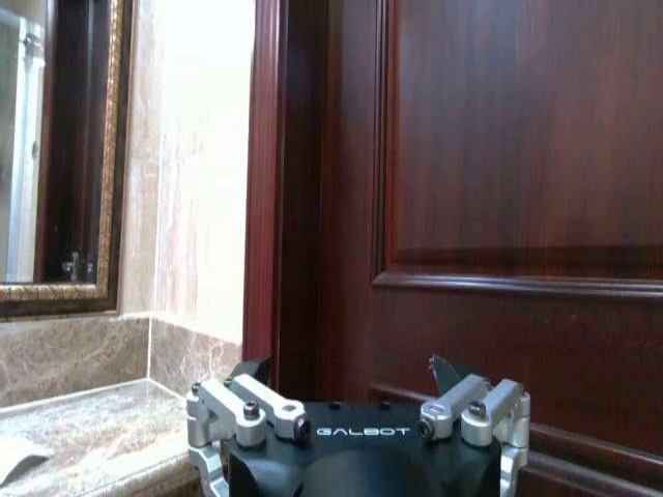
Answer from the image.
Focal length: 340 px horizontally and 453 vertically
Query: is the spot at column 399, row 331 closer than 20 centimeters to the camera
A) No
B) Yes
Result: A)
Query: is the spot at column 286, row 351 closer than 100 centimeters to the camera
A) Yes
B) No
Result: A)
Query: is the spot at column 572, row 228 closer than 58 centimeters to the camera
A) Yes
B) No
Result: A)
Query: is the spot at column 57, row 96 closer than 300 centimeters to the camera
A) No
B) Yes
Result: B)
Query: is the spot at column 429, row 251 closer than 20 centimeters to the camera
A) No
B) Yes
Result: A)
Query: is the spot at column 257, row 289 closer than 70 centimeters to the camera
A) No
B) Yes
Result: B)
